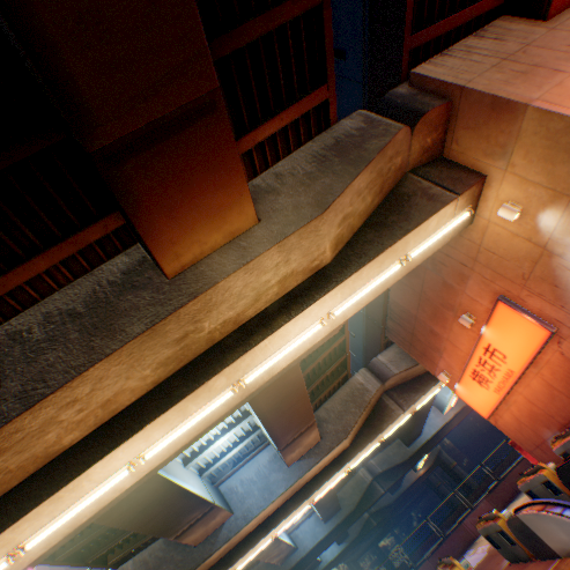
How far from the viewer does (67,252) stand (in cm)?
678

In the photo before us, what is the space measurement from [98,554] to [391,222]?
1676cm

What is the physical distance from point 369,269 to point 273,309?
238 centimetres

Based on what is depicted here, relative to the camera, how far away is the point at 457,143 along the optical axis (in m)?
9.57

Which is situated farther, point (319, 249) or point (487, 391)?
point (487, 391)

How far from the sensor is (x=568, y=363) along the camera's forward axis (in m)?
10.4

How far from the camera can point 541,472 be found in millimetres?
9986

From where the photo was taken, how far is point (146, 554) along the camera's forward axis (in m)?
15.9

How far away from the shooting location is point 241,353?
23.9 ft

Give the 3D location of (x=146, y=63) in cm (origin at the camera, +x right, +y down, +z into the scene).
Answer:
(-177, -280, 492)

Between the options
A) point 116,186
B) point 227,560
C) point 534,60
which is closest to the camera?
point 116,186

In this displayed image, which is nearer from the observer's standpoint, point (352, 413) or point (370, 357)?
point (352, 413)

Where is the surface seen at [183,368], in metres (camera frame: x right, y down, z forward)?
(-2.04, 1.69, 7.26)

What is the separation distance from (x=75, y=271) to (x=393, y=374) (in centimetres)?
1656

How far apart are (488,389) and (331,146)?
35.6 ft

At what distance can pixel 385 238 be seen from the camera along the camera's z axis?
861 centimetres

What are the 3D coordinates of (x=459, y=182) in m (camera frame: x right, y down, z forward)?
(4.28, -2.48, 9.41)

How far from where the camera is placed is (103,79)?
4.72 m

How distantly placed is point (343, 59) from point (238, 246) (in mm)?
7353

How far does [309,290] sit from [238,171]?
9.32 feet

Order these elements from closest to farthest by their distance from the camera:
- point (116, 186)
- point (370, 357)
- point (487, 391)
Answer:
point (116, 186), point (487, 391), point (370, 357)

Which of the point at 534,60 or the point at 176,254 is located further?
the point at 534,60

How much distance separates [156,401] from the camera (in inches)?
271
